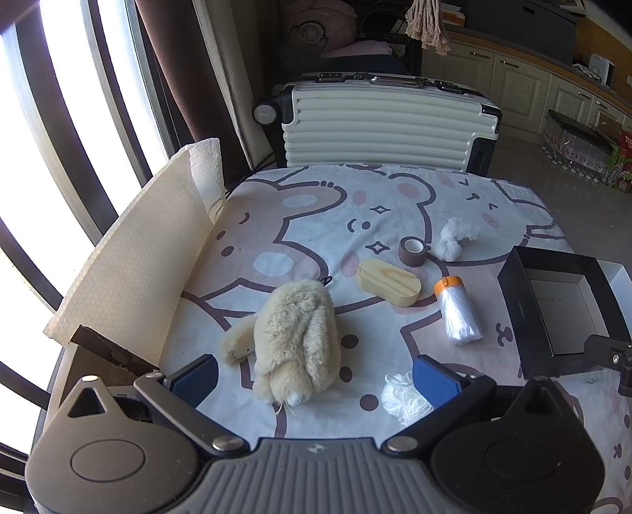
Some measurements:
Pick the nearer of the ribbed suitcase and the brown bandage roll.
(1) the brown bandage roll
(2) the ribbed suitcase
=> (1)
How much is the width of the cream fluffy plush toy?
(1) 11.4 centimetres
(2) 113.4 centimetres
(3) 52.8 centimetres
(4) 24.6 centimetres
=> (1)
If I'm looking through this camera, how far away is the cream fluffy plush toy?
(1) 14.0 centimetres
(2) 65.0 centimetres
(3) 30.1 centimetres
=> (3)
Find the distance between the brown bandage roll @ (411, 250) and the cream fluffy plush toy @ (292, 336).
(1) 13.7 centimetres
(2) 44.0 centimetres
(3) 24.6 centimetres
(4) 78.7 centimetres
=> (3)
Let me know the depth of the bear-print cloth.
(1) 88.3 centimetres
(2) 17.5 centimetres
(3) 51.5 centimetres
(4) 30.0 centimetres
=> (3)
